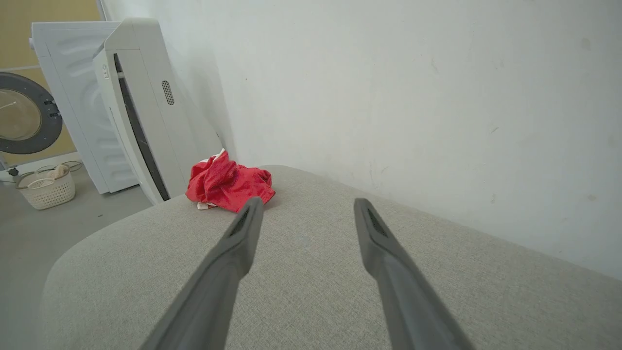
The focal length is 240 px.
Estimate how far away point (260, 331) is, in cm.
21.8
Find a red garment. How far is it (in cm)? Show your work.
Location: (225, 183)
Opposite edges: (226, 209), (237, 164)
Size in the image = √((237 - 226)² + (209 - 164)²) = 46 px
True size ≈ 8.7 cm
Distance from the camera = focal length × true size / size in the image = 240 × 8.7 / 46 = 45.4 cm
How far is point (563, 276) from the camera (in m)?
0.25
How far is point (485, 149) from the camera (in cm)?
42.5
